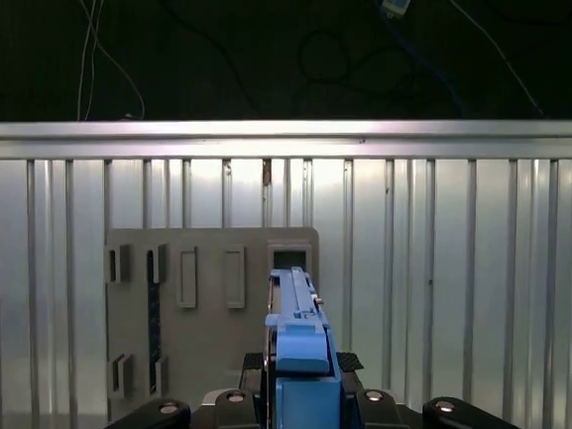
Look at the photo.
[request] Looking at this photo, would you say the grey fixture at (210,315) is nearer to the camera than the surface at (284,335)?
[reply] no
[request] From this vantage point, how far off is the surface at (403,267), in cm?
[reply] approximately 38.9cm
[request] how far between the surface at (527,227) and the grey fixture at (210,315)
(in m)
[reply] approximately 0.320m
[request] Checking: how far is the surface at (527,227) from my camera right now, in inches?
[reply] approximately 15.3in
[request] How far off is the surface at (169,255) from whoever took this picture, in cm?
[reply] approximately 37.6cm
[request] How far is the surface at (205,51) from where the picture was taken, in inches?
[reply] approximately 47.1in
